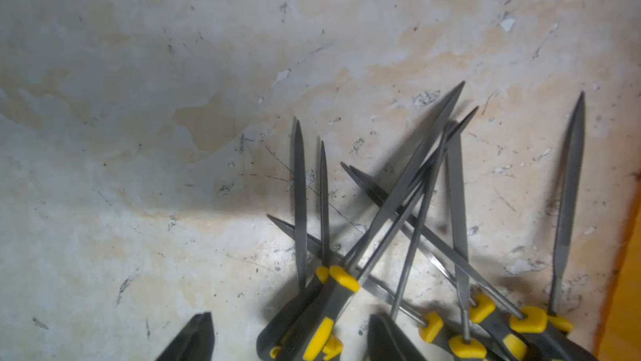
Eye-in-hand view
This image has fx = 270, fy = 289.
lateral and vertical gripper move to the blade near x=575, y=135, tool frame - 15.7 cm to the right / 4.0 cm up
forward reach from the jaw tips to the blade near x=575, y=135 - 7.9 cm
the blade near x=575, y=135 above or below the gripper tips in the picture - above
